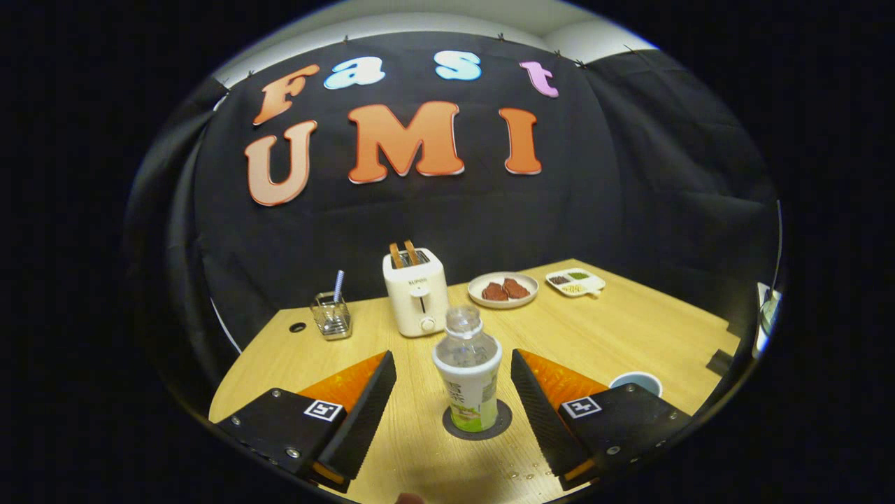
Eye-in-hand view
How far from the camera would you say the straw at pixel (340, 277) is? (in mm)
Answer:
Somewhere near 532 millimeters.
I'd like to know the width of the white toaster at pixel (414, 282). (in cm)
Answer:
It measures about 11.7 centimeters.
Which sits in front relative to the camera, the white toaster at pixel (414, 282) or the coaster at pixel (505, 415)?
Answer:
The coaster is closer to the camera.
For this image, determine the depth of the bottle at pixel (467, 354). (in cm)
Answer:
I'd estimate 16.2 centimeters.
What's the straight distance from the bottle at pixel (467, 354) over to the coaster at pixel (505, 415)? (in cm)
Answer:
19.0 centimeters
